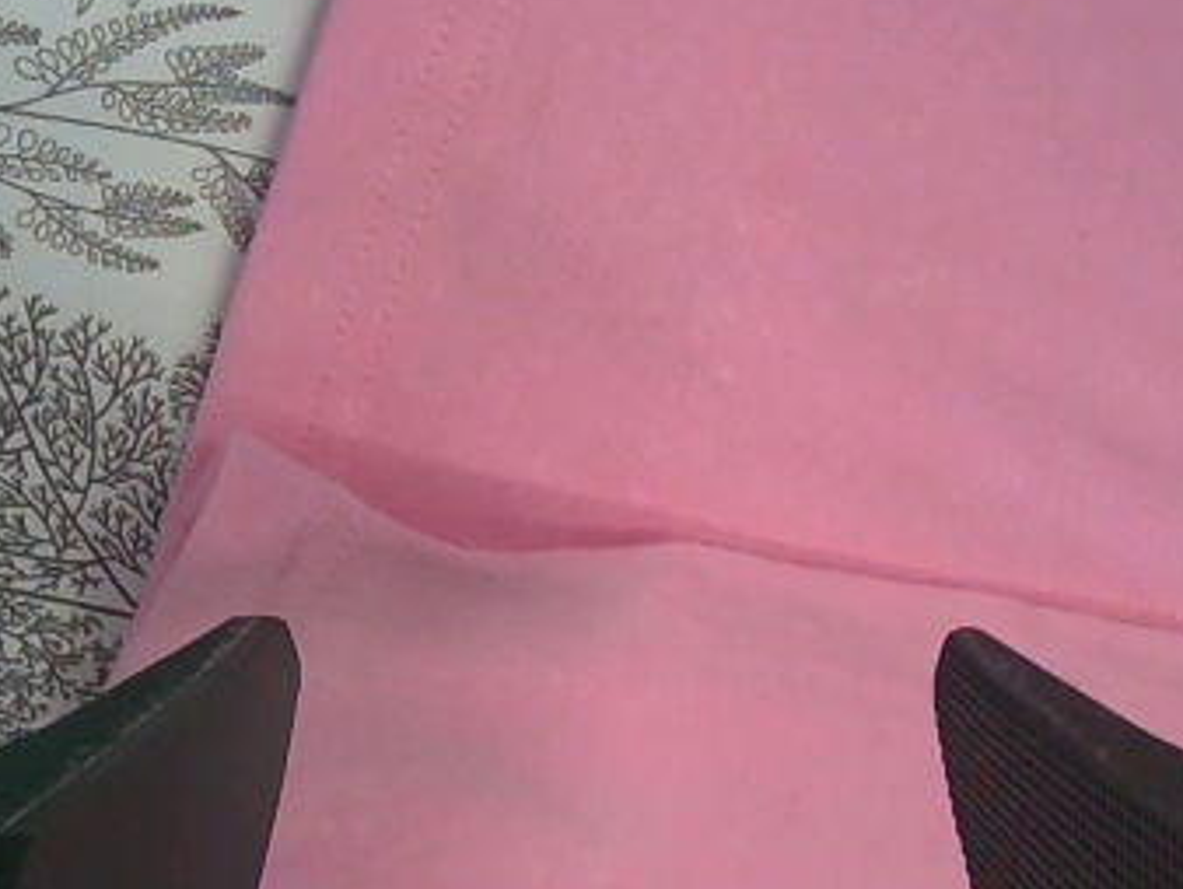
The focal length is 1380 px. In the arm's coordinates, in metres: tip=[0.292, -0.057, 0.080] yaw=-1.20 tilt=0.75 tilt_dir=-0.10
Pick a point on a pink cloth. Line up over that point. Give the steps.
Pink cloth: pixel (1083, 152)
Spot straight below the gripper: (446, 520)
Offset right in the picture ≈ 0.111 m
Offset up in the picture ≈ 0.054 m
Picture right, in the arm's axes = (cos(yaw), sin(yaw)) = (cos(-1.20), sin(-1.20)) = (0.362, -0.932)
Picture up, in the arm's axes = (-sin(yaw), cos(yaw)) = (0.932, 0.362)
Move = offset right × picture right + offset up × picture up = 0.111 × (0.362, -0.932) + 0.054 × (0.932, 0.362) = (0.091, -0.084) m
Target = tip + move = (0.292, -0.057) + (0.091, -0.084) = (0.383, -0.141) m
Length of the move = √(0.091² + (-0.084)²) = 0.124 m
Already lined up (within 0.02 m)? 0.124 ≥ 0.02, so no
